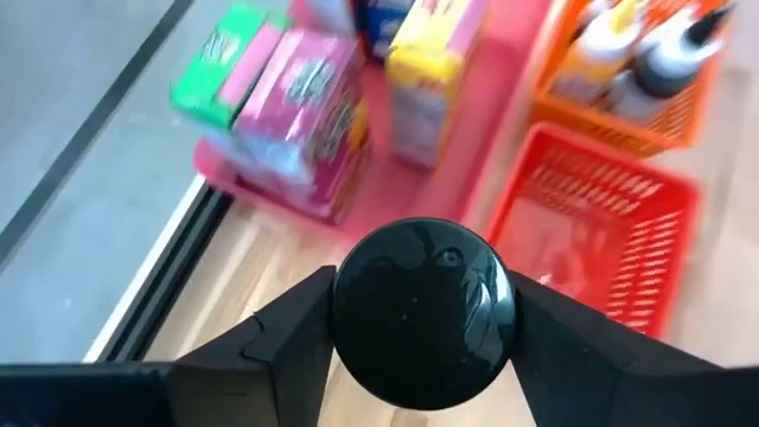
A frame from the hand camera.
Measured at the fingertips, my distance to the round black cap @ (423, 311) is 2.1 centimetres.
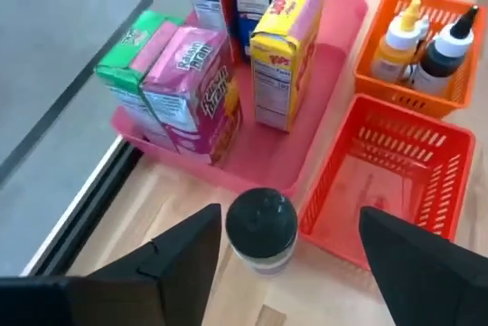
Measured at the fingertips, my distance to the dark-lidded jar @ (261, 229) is 7.2 centimetres.
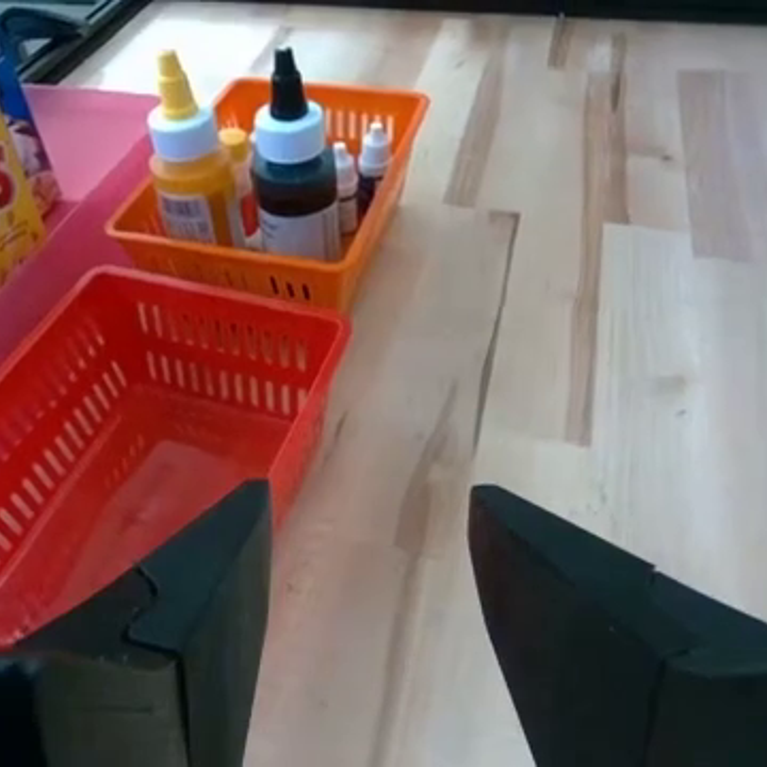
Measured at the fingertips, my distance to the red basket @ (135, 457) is 19.5 centimetres.
